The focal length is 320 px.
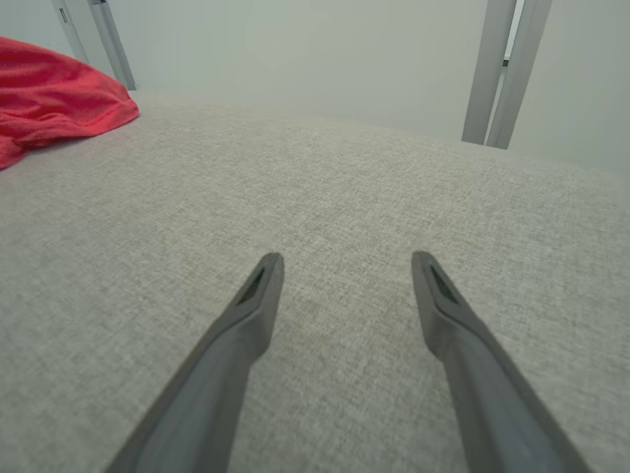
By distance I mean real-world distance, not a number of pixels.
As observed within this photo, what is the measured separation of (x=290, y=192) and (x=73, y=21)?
1104 mm

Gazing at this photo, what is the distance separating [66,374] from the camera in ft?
0.341

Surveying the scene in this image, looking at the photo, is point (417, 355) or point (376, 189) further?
point (376, 189)

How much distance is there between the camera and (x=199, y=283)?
12.8 cm

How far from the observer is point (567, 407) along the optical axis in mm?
81

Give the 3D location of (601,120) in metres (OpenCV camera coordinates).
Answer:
(0.393, -0.159, 0.409)

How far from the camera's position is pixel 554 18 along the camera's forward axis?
38.5 centimetres

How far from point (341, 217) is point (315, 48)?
1.885 feet

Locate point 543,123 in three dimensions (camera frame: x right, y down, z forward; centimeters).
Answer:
(33.8, -16.8, 45.2)

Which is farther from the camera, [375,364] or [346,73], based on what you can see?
[346,73]

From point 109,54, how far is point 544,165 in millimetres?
1180

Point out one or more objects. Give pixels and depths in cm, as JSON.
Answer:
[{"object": "wall", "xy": [308, 52], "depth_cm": 62.6}]

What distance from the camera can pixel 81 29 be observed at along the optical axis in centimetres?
90.3

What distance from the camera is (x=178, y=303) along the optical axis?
121 mm

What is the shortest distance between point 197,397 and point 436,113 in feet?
1.930

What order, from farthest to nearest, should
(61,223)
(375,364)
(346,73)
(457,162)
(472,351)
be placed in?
(346,73) → (457,162) → (61,223) → (375,364) → (472,351)

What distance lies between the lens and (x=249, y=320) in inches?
3.21

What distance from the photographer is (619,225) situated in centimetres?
14.3
